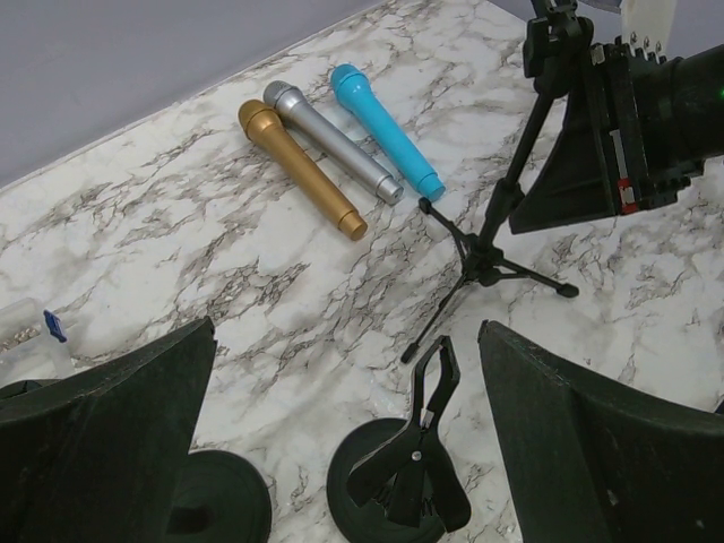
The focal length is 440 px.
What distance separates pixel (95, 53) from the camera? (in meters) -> I'd estimate 0.520 meters.
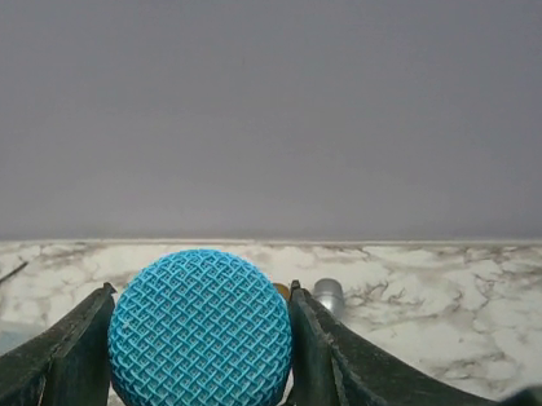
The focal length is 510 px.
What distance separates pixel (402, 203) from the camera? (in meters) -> I'd estimate 0.790 meters.
